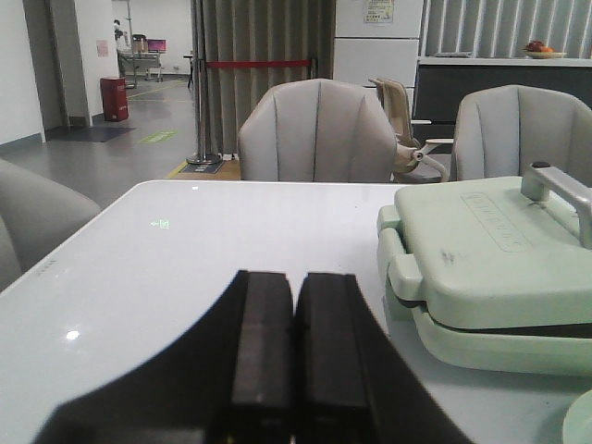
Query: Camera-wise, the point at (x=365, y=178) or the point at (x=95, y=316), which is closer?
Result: It's the point at (x=95, y=316).
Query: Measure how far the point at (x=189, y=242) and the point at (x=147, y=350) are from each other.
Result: 24 cm or so.
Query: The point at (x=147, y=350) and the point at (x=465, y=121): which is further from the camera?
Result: It would be the point at (x=465, y=121).
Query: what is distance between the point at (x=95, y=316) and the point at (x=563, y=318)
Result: That's roughly 43 cm.
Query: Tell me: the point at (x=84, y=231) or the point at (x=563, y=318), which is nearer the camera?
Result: The point at (x=563, y=318) is closer to the camera.
